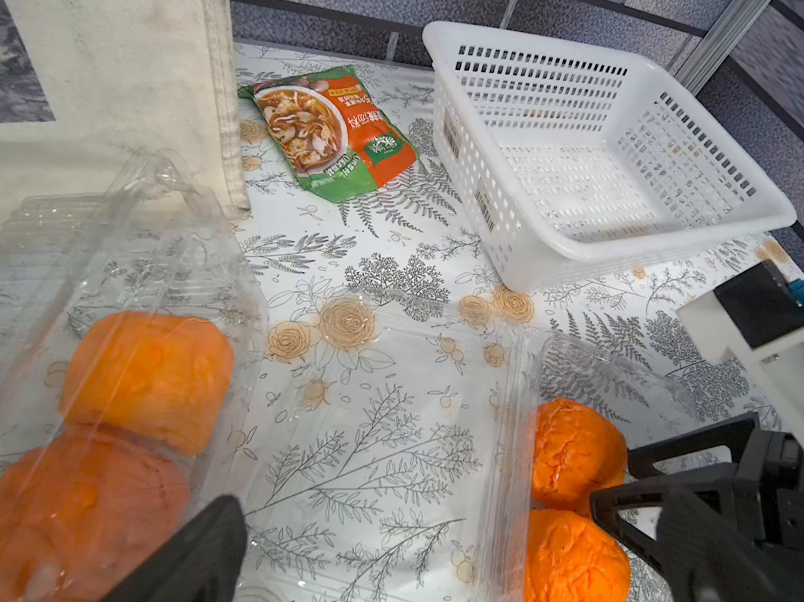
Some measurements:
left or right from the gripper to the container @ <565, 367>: Right
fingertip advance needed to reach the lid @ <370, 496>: 0.105 m
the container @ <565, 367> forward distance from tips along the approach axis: 0.220 m
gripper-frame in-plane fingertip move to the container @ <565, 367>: Right by 0.098 m / down by 0.141 m
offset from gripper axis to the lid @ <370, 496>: Left by 0.045 m / down by 0.138 m
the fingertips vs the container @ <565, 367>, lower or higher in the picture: Lower
